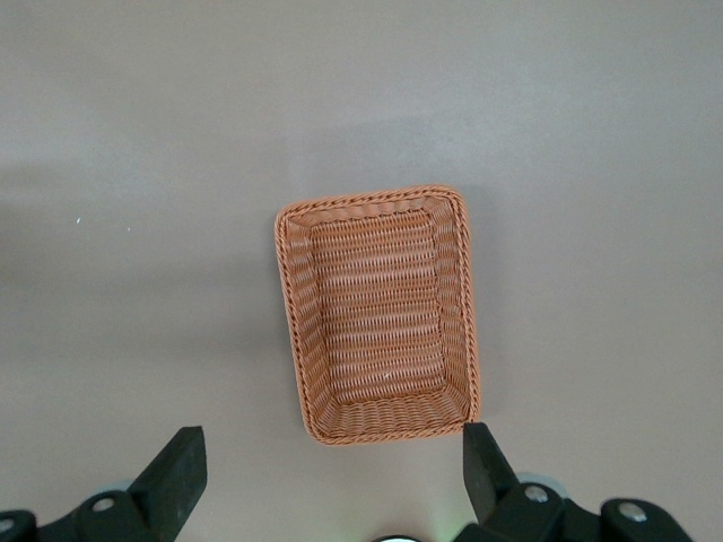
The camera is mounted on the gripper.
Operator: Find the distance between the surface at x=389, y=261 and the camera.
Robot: About 61.1 cm.
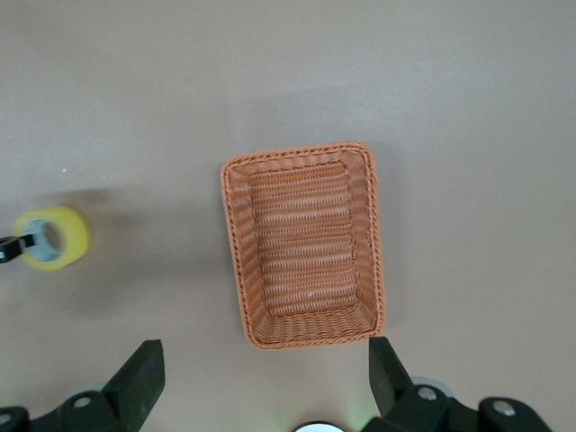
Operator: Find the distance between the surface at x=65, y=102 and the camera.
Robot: About 59.2 cm.
